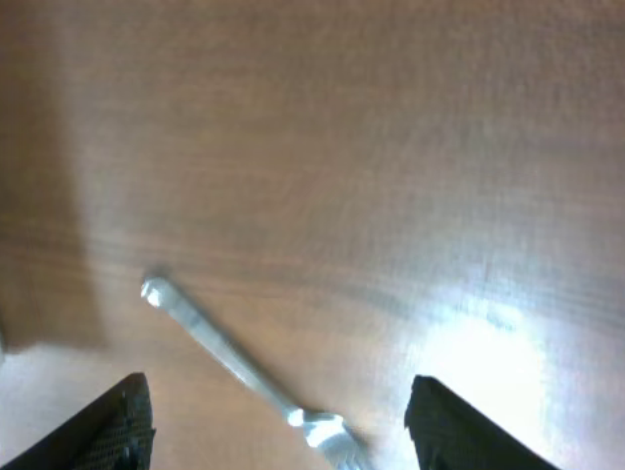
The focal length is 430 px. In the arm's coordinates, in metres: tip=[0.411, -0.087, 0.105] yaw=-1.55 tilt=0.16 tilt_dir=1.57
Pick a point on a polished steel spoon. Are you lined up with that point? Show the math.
Polished steel spoon: at (330, 438)
Going straight down, the gripper lands at: (320, 212)
Error right in the picture ≈ 0.013 m
Error up in the picture ≈ -0.145 m
Picture right, in the arm's axes = (cos(yaw), sin(yaw)) = (cos(-1.55), sin(-1.55)) = (0.021, -1.000)
Picture up, in the arm's axes = (-sin(yaw), cos(yaw)) = (1.000, 0.021)
Move = error right · picture right + error up · picture up = 0.013 · (0.021, -1.000) + (-0.145) · (1.000, 0.021) = (-0.145, -0.016) m
New position = tip + move = (0.411, -0.087) + (-0.145, -0.016) = (0.266, -0.103) m
Length of the move = √((-0.145)² + (-0.016)²) = 0.146 m
Lined up (within 0.02 m)? 0.146 ≥ 0.02, so no
